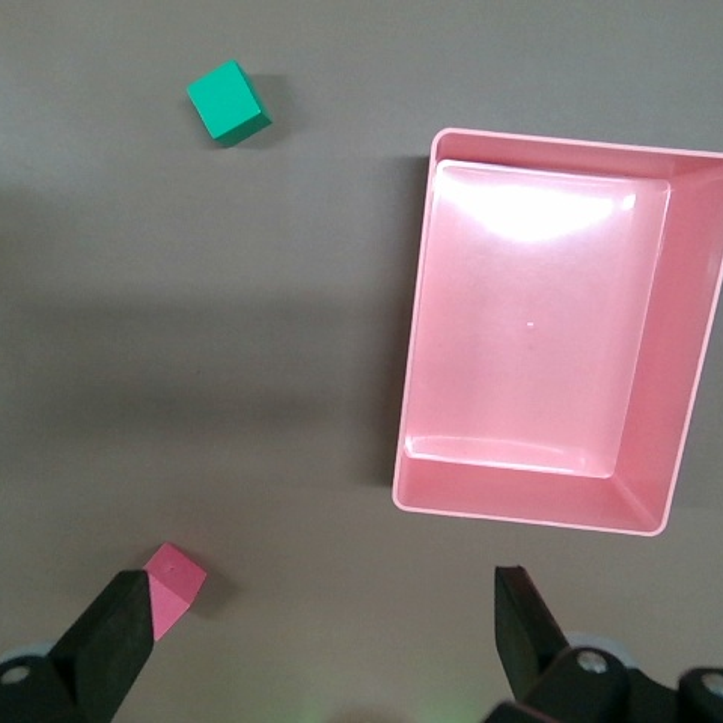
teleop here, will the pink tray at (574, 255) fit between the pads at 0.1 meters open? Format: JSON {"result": false}
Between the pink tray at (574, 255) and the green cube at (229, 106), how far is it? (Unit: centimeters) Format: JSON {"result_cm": 34.3}
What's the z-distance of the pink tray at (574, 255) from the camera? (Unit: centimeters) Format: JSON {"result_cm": 55.6}
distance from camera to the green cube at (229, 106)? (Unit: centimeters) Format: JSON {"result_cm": 49.7}
